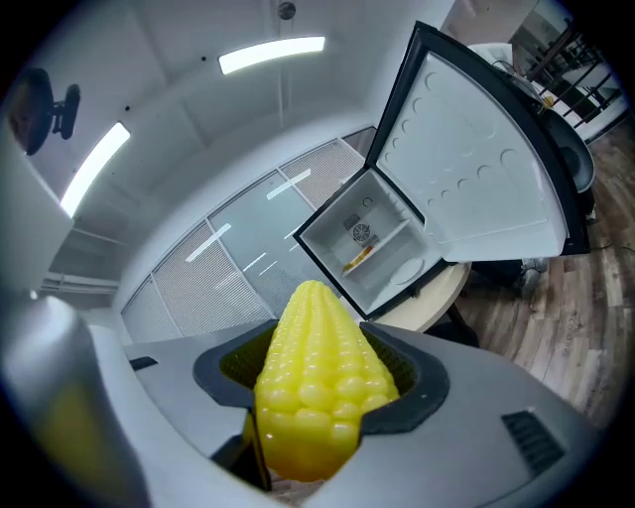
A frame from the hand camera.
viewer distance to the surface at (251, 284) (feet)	5.0
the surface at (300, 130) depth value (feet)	6.6
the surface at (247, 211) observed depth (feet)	5.5
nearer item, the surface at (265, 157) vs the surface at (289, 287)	surface at (289, 287)
